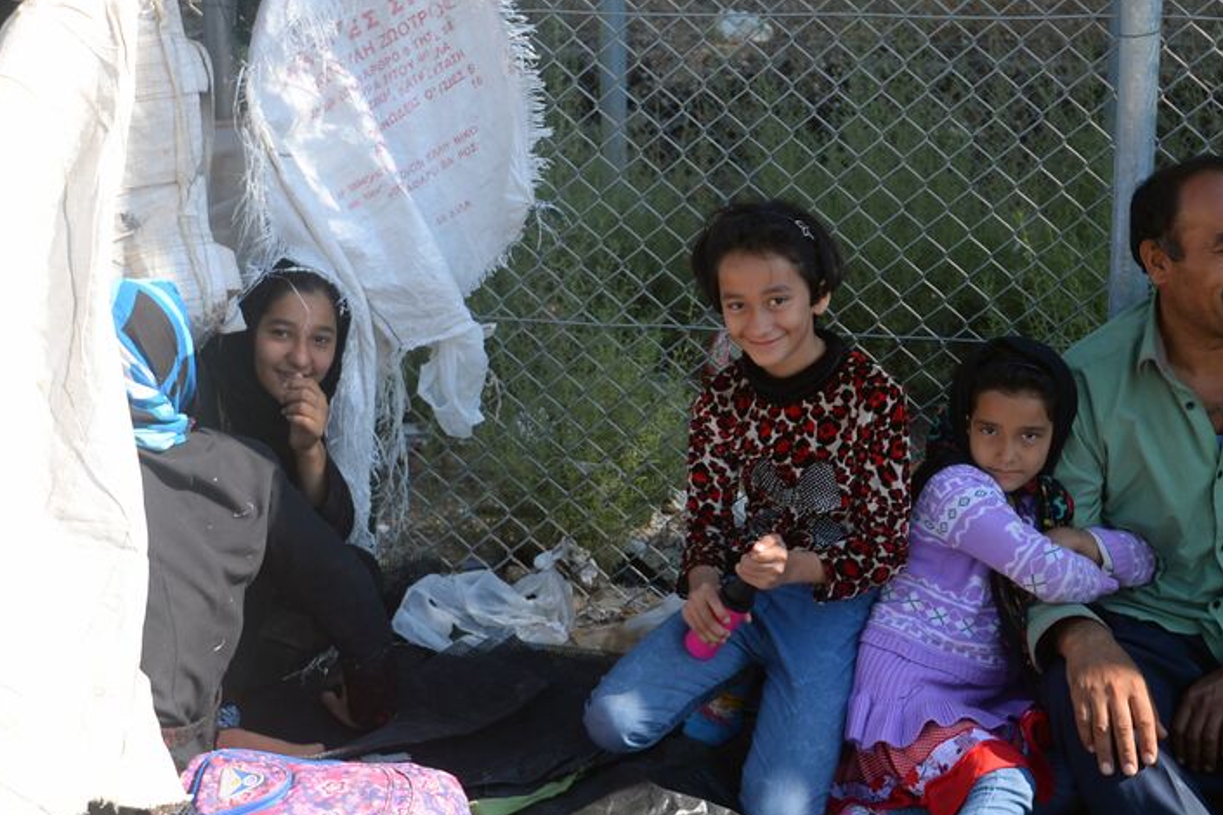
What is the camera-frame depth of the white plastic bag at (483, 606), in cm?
399.4
